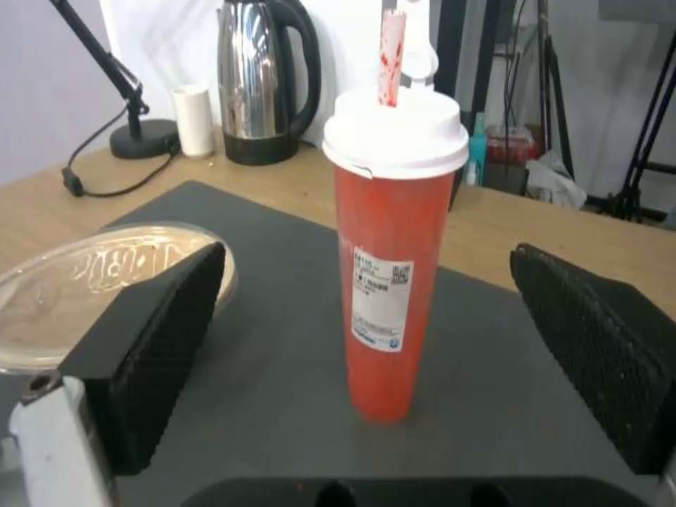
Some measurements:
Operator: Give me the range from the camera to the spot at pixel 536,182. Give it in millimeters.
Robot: ~1825 millimeters
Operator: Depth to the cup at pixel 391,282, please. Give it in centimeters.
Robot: ~21.5 centimeters
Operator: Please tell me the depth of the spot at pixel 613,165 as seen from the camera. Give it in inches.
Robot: ~94.9 inches
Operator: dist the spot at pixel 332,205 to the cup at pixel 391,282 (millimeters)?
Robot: ~355 millimeters
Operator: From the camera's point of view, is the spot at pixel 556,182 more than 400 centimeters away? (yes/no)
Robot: No
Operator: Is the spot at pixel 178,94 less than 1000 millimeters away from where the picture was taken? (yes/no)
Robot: Yes
